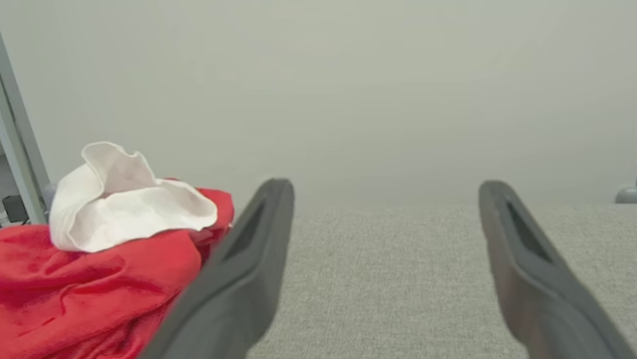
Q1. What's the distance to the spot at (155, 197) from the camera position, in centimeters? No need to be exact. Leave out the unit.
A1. 32

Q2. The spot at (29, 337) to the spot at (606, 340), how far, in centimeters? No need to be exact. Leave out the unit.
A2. 27

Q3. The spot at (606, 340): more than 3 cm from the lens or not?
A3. yes

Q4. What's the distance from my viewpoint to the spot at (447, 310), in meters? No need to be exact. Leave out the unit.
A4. 0.31

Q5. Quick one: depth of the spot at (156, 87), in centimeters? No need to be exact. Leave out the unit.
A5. 80

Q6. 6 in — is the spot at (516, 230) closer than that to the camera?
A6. yes

